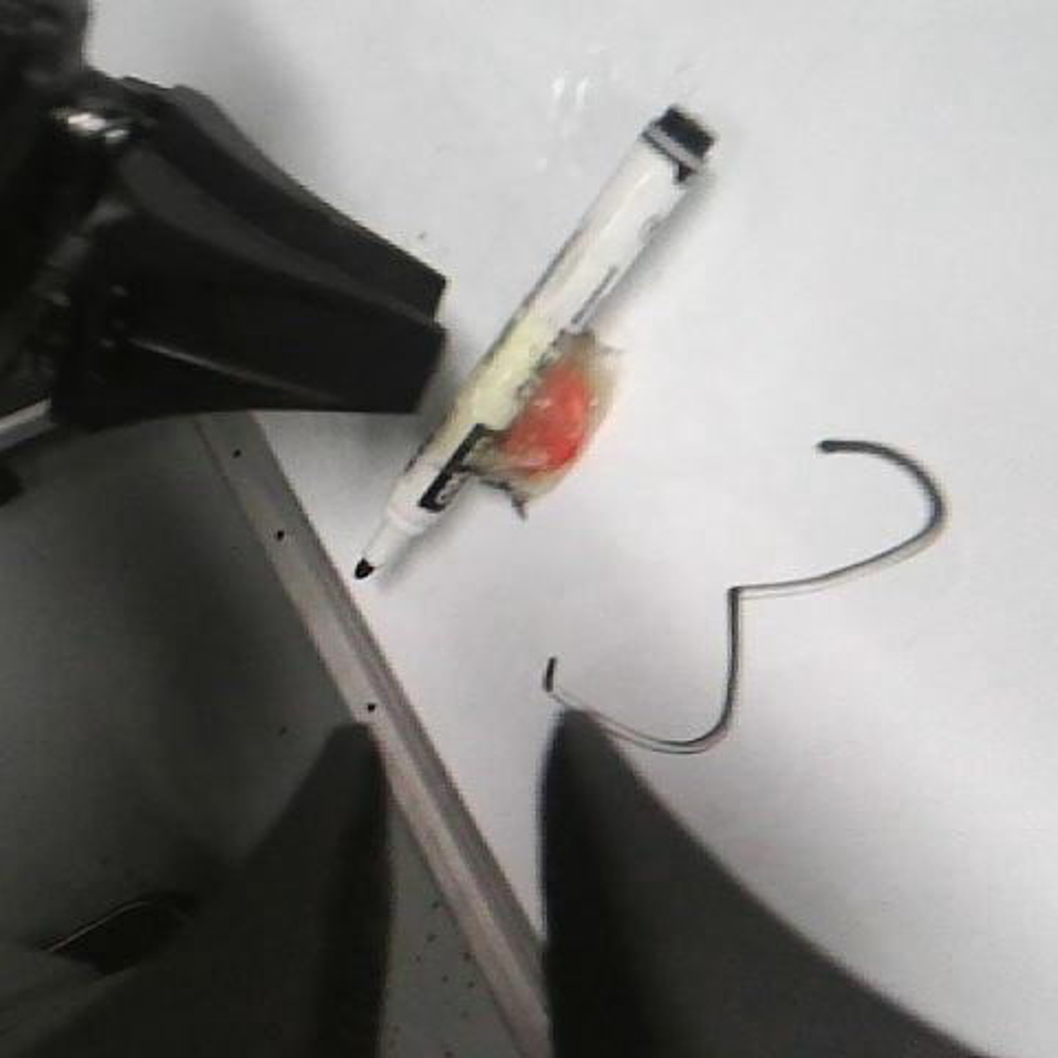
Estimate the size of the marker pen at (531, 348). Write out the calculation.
Physical size: about 13.8 cm
Opposite edges: (372, 572), (693, 122)
Size in the image = sqrt((693 - 372)^2 + (572 - 122)^2) = 553 px
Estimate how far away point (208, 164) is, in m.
0.197
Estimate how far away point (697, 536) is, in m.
0.256
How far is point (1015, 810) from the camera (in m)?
0.215
